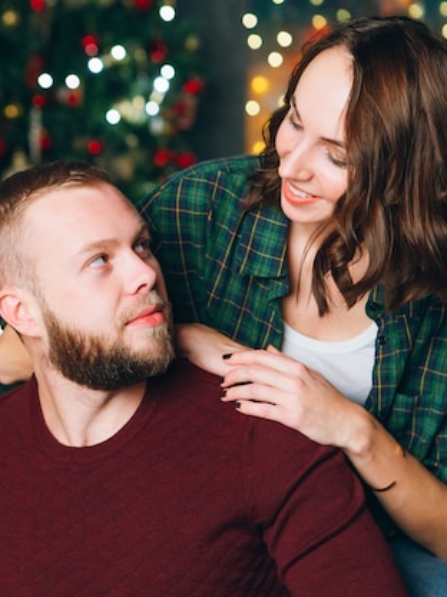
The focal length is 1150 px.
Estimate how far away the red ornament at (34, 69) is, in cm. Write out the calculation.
Opposite edges: (38, 55), (27, 85)
Physical size ≈ 12.1 cm
Size in pixels = √((38 − 27)² + (85 − 55)²) = 32 px
Distance = focal length × physical size / size in pixels = 1150 × 12.1 / 32 = 434.8 cm
